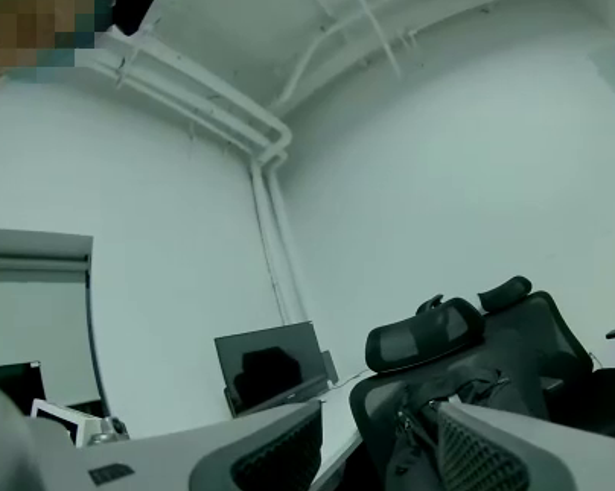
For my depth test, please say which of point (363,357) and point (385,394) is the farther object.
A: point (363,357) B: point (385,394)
A
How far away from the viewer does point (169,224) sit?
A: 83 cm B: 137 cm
B
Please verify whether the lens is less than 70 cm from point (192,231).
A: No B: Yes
A
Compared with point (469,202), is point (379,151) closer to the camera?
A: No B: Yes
A
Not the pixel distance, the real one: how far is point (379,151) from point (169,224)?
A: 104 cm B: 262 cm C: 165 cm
C
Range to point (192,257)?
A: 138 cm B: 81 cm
A
